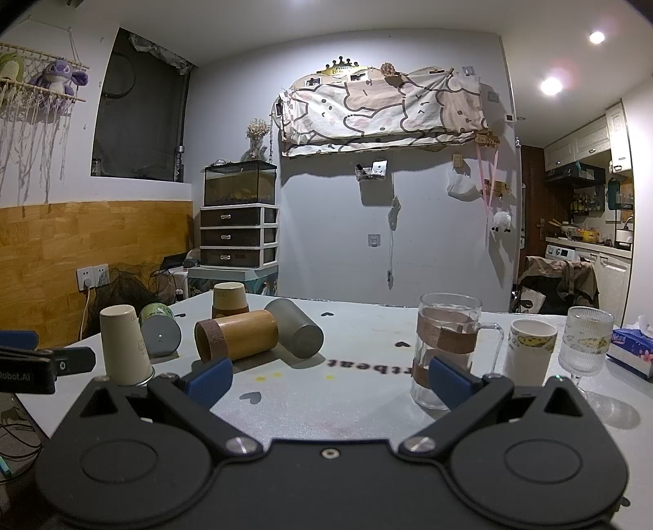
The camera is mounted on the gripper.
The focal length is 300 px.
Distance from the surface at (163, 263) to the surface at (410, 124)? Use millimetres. I get 1300 mm.
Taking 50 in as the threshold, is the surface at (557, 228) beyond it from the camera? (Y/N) Y
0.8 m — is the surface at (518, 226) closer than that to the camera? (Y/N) N
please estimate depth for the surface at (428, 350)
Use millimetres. It's about 314 mm away.
